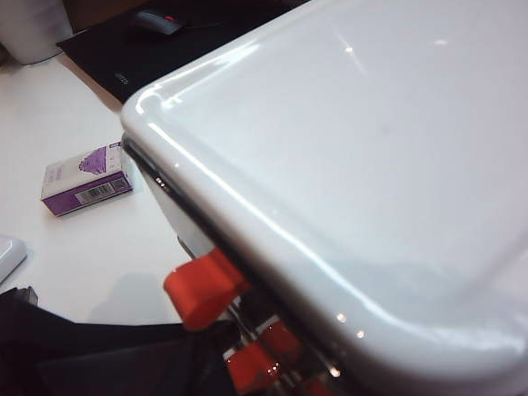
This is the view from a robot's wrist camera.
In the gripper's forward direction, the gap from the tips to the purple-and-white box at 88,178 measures 253 millimeters.
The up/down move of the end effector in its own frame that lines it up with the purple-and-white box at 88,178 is 98 millimeters down.
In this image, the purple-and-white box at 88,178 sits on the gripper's left.
